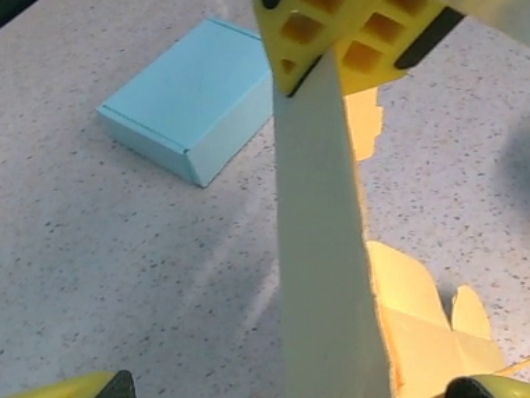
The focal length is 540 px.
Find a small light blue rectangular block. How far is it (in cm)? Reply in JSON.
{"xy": [199, 101], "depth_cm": 45.9}
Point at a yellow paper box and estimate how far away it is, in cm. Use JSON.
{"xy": [374, 350], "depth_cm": 9.0}
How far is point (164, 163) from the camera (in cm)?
46.2
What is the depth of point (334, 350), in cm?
10.5
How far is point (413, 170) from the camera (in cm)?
45.3
